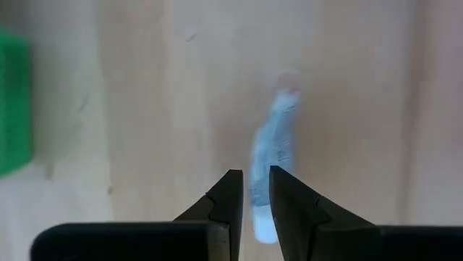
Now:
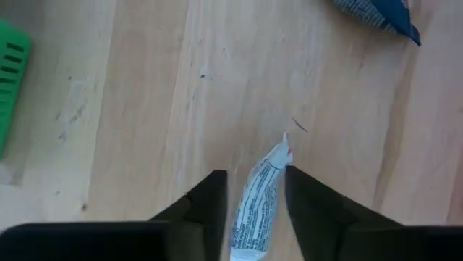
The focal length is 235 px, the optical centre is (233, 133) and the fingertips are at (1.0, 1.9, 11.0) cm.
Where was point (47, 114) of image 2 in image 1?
[58, 110]
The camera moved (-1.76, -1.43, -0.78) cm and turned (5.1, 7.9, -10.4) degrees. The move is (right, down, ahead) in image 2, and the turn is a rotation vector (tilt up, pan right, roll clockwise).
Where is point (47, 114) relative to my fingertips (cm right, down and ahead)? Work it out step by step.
Same point in image 1: (58, 110)
Lens distortion: small
Without the rotation = (58, 110) rotated by (-5.1, -7.9, 10.4) degrees = (10, 92)
Disparity in x = 10 - 47 = -37 px
Pixels from centre = 10 - 233 = -223 px
Depth = (focal length * move right - pixels from centre * move ahead) / disparity = (235 * (-1.76) - (-223) * (-0.78)) / (-37) = (-413.6 - 173.94) / (-37) = -587.54 / (-37) = 15.9 cm
Right of the camera: about -12.8 cm
Down from the camera: about -1.2 cm
From the fingertips = (right, down, depth) - fingertips = (-12.8, -1.2, 15.9) - (1.0, 1.9, 11.0) = (-13.8, -3.1, 4.9) cm
Between the fingers? no
